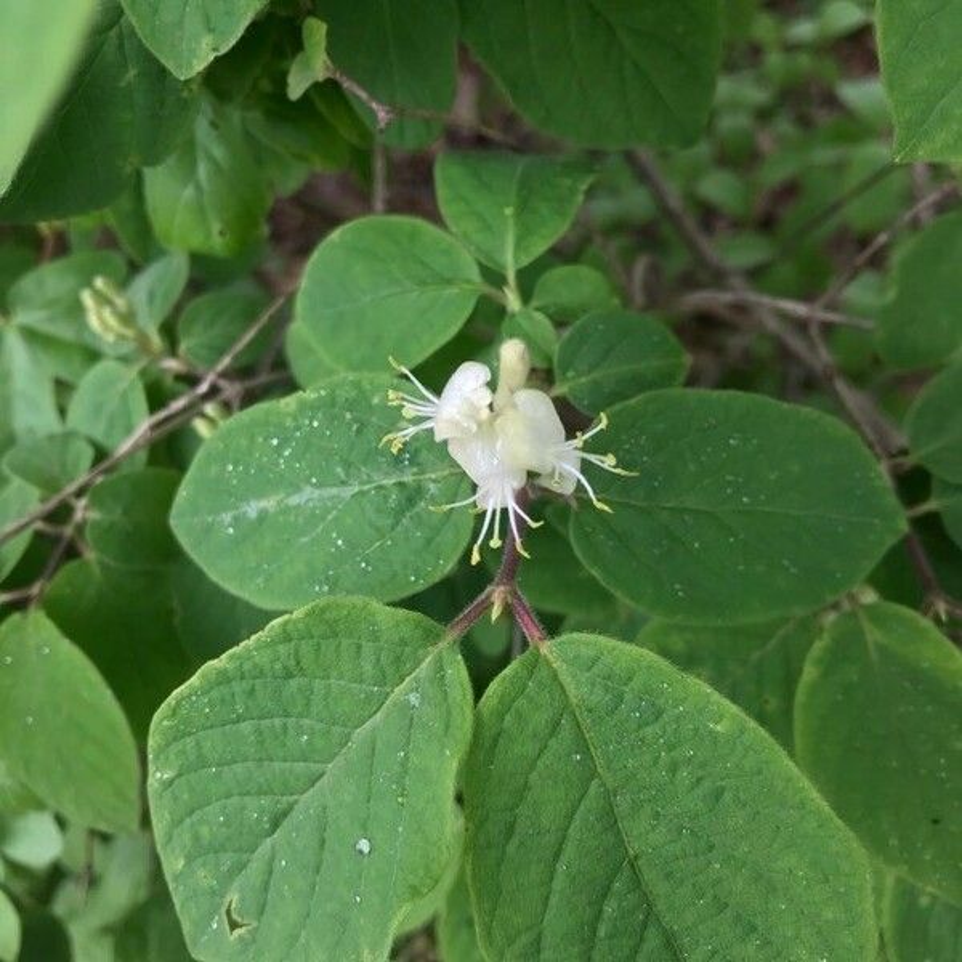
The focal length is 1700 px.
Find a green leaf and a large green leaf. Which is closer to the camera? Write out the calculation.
Green leaf: at (646, 821), depth ≈ 15.5 cm
Large green leaf: at (735, 509), depth ≈ 18.0 cm
Compare the depths: 15.5 < 18.0
Answer: green leaf
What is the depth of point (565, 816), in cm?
15.6
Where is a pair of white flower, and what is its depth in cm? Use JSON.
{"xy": [499, 438], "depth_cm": 16.6}
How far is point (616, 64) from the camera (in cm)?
20.3
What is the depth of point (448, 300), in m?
0.196
